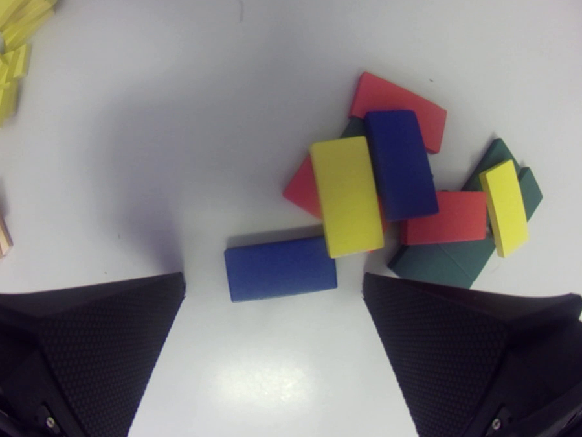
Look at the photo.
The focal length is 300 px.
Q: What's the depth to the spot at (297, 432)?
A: About 4.9 inches.
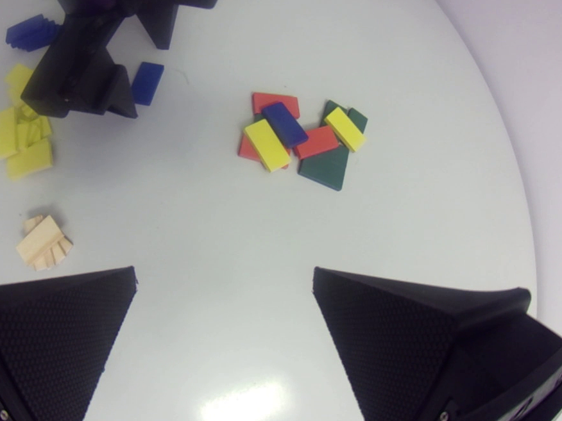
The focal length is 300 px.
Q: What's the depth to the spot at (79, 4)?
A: About 3.7 inches.
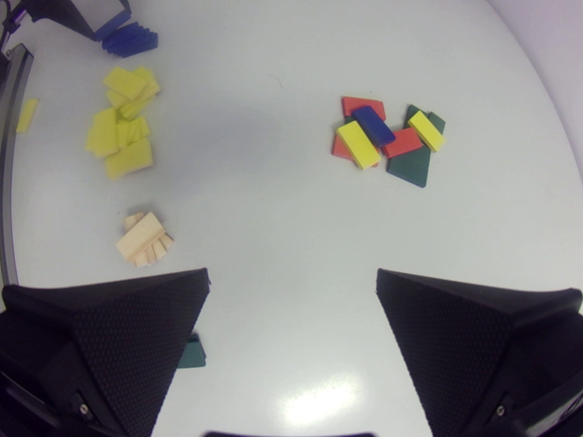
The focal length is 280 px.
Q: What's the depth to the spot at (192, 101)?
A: About 8.9 inches.
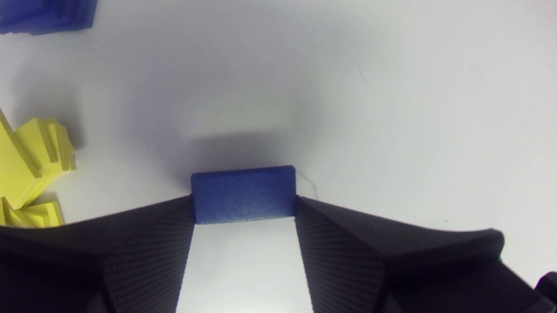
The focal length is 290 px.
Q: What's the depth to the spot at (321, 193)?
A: About 5.4 inches.
